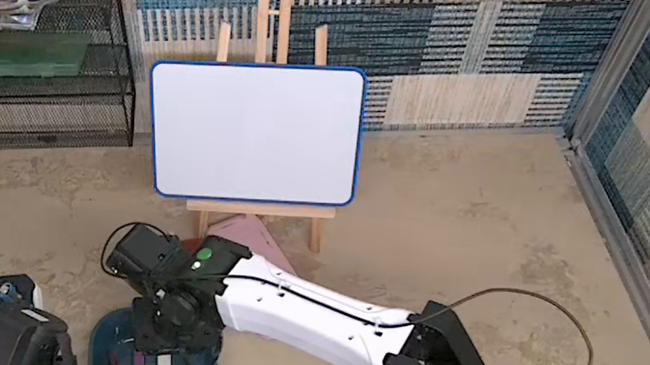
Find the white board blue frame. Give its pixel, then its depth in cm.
(307, 147), 97.5 cm
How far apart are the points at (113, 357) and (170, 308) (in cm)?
31.1
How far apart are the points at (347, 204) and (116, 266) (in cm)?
41.1
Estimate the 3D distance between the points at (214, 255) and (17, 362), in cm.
22.6
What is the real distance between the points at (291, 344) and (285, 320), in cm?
2.6
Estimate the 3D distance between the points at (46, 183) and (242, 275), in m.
0.612
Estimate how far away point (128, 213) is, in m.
1.136
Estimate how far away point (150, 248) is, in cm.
73.5
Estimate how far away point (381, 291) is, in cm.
103.0
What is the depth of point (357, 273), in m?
1.048
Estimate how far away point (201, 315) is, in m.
0.680
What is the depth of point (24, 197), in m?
1.167
